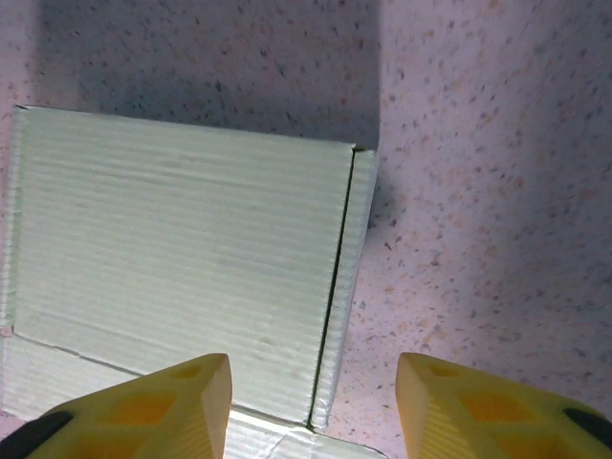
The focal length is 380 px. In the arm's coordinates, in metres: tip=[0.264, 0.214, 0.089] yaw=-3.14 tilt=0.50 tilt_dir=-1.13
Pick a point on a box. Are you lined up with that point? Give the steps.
Box: at (182, 258)
Going straight down, the gripper lands at: (336, 332)
Gap right in the picture ~ -0.059 m
Gap up in the picture ~ 0.025 m
Picture right, in the arm's axes = (cos(yaw), sin(yaw)) = (cos(-3.14), sin(-3.14)) = (-1.000, -0.002)
Picture up, in the arm's axes = (-sin(yaw), cos(yaw)) = (0.002, -1.000)
Move = gap right * picture right + gap up * picture up = -0.059 * (-1.000, -0.002) + 0.025 * (0.002, -1.000) = (0.059, -0.025) m
Goal = tip + move = (0.264, 0.214) + (0.059, -0.025) = (0.323, 0.189) m
Length of the move = sqrt(0.059**2 + (-0.025)**2) = 0.064 m
Lined up (within 0.02 m)? 0.064 >= 0.02, so no
